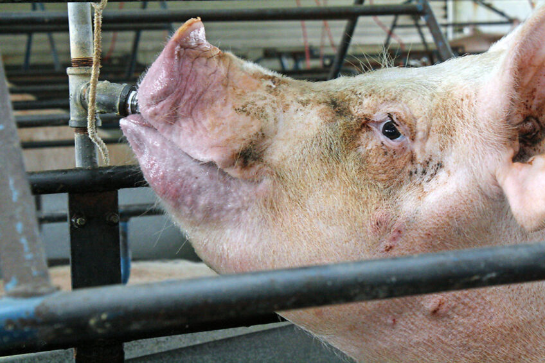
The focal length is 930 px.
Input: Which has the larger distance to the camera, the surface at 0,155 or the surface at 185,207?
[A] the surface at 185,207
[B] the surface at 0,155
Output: A
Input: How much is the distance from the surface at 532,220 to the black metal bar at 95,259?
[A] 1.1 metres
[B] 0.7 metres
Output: B
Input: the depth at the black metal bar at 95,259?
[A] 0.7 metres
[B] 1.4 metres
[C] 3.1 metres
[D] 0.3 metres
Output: B
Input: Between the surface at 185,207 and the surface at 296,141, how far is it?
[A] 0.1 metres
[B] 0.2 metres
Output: B
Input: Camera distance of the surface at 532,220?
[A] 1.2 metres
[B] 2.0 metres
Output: A
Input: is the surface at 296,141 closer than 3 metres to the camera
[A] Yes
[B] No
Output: A
